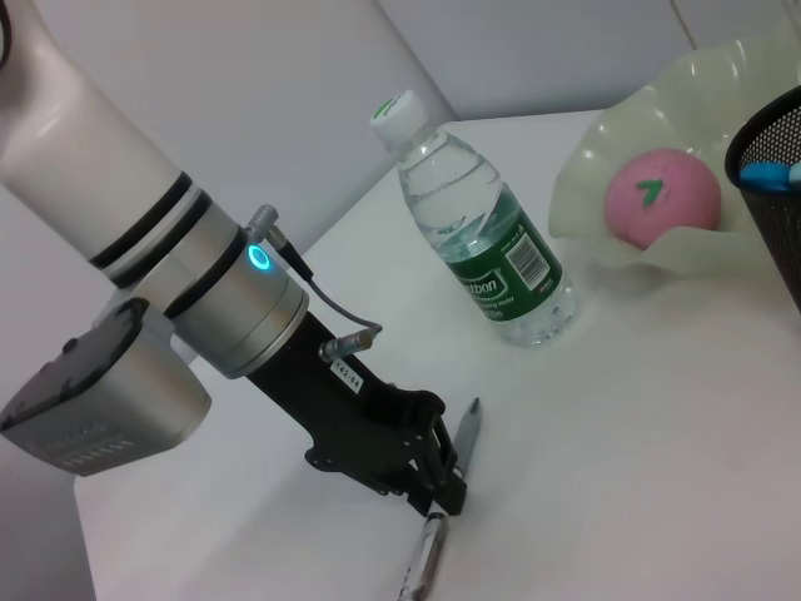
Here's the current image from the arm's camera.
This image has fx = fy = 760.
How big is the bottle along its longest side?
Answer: 18 centimeters end to end.
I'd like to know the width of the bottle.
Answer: Just about 6 centimeters.
